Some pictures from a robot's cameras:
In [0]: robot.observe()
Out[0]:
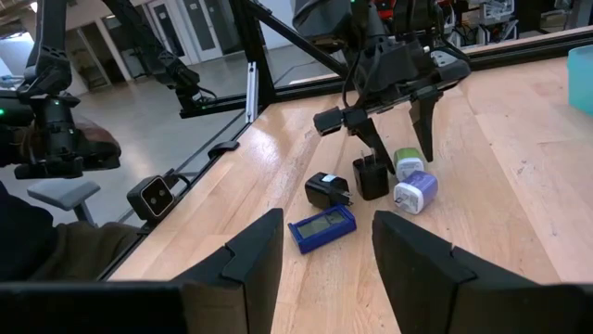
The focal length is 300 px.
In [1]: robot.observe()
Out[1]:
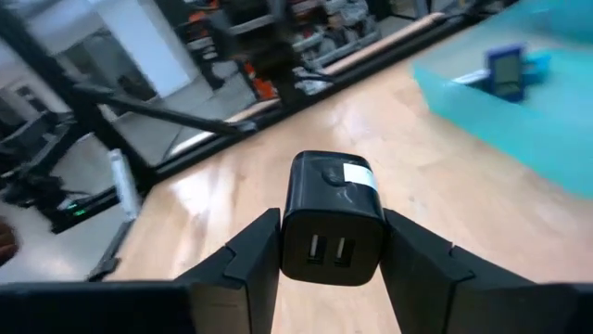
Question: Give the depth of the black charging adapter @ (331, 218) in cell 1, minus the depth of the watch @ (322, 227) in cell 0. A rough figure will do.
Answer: -21cm.

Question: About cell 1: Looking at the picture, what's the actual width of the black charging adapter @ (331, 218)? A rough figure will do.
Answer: 3cm.

